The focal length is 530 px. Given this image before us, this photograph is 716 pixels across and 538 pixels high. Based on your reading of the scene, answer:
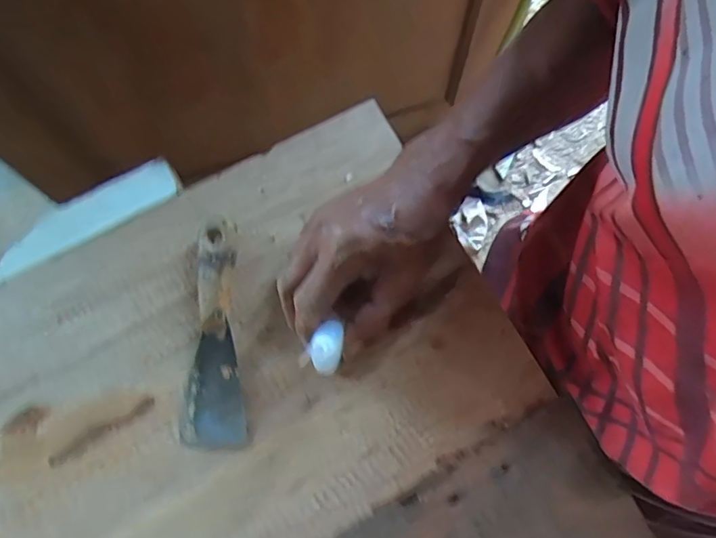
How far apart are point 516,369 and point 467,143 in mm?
167

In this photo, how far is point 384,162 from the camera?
43.6 cm

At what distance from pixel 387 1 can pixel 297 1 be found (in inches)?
6.34

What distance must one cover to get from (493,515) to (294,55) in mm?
846

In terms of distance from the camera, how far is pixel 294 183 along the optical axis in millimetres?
430

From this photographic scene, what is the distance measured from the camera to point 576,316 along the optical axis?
1.211 ft

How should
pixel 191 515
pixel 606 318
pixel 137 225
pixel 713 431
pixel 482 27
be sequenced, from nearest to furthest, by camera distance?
pixel 713 431
pixel 606 318
pixel 191 515
pixel 137 225
pixel 482 27

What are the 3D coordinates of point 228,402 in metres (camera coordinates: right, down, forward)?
(-0.093, 0.095, 0.380)

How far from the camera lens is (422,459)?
1.225ft

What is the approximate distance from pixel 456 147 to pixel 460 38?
80.9 centimetres

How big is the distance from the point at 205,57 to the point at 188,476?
765 mm

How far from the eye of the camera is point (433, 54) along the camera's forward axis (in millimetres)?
1076

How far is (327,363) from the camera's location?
34.4 centimetres

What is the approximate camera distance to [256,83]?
3.274 feet

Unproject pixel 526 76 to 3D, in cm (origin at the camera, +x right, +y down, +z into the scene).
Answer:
(11.8, -13.5, 37.5)

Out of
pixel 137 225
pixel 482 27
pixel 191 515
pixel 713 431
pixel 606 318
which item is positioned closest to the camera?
pixel 713 431

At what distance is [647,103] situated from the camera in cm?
25.7

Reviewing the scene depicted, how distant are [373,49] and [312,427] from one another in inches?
32.66

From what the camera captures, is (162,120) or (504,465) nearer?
(504,465)

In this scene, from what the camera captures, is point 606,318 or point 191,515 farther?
point 191,515

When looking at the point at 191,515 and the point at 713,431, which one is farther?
the point at 191,515

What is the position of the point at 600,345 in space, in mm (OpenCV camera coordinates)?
(160, 51, 352)

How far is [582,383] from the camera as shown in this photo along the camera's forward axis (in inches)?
14.78
